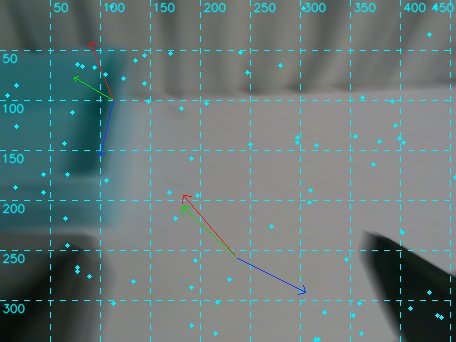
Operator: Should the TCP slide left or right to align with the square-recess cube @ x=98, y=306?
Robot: left
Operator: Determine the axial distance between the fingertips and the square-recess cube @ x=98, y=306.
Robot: 160 mm
